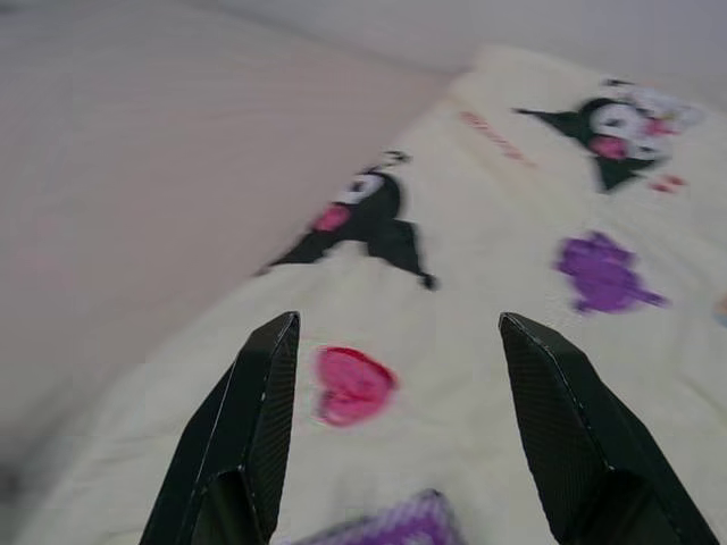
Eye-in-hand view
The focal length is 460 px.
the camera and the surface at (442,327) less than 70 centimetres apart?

yes

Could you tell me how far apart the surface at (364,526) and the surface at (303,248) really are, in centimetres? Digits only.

28.1

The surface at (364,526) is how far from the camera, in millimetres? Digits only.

314

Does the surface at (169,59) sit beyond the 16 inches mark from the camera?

yes

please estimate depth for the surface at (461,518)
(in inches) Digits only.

12.8

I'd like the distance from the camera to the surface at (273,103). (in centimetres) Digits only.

82.0

